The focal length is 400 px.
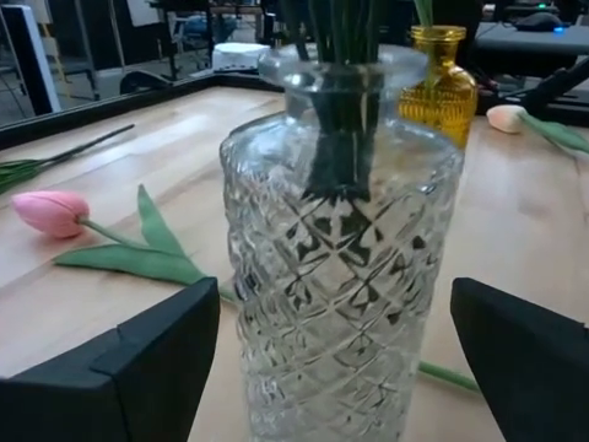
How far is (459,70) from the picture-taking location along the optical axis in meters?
0.254

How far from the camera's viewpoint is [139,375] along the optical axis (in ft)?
0.211

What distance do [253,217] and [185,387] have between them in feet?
0.125

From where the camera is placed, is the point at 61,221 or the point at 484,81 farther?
the point at 484,81

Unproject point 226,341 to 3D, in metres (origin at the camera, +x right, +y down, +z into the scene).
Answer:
(-0.032, 0.058, 0.189)

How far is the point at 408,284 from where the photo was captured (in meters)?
0.086

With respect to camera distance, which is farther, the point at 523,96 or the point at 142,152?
the point at 523,96

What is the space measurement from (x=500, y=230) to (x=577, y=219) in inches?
2.69

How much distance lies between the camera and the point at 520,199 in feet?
1.044

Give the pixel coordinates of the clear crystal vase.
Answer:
(334,233)

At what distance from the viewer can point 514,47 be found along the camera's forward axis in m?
0.764

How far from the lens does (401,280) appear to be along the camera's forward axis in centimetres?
8.5

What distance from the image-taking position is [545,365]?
7.0 cm

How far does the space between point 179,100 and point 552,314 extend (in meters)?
0.621

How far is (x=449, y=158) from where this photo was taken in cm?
8.3

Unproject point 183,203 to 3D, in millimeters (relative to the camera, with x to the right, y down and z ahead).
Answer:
(-88, -14, 316)

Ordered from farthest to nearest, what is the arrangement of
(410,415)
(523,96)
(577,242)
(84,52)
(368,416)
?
(84,52) → (523,96) → (577,242) → (410,415) → (368,416)

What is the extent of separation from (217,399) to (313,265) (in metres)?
0.108
